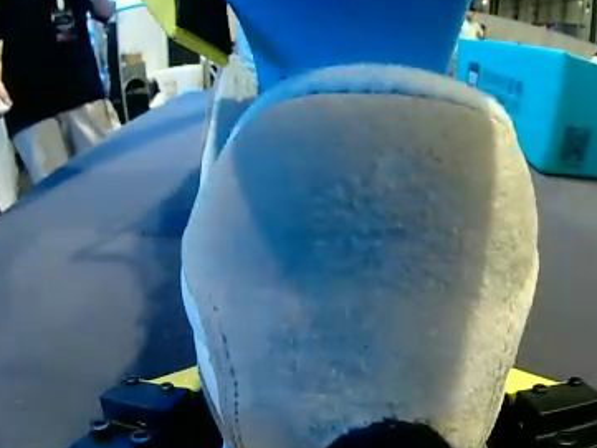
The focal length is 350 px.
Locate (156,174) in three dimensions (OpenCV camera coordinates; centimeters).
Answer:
(-15.6, -5.4, 35.4)

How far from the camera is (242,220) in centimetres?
5.7

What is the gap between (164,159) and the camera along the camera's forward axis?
1.305 ft

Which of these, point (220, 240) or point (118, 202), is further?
point (118, 202)

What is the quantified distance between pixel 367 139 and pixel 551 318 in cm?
17.0

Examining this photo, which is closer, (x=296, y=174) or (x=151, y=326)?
(x=296, y=174)

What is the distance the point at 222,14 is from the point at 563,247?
0.255 m

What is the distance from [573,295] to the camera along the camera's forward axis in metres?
0.158

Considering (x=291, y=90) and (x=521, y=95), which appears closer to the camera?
(x=291, y=90)

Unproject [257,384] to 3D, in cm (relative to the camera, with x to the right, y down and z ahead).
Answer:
(-0.8, 2.9, 5.8)

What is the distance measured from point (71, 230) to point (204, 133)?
27.0 centimetres

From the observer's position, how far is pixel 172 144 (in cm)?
44.8

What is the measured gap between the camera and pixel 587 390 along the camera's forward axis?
2.21 inches

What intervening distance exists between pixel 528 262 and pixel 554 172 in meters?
0.356

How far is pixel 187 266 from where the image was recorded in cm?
6.3

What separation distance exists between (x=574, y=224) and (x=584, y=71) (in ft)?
0.575

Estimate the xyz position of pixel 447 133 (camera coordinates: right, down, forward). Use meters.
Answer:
(0.023, -0.015, 0.050)

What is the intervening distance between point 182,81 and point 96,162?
4.056 meters

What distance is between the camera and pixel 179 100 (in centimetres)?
78.3

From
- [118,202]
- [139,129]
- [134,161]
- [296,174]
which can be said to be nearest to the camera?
[296,174]

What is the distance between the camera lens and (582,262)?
183 mm

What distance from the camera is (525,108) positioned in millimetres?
340

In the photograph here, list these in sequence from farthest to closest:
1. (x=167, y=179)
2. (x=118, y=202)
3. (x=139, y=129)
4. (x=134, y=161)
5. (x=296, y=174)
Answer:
(x=139, y=129), (x=134, y=161), (x=167, y=179), (x=118, y=202), (x=296, y=174)
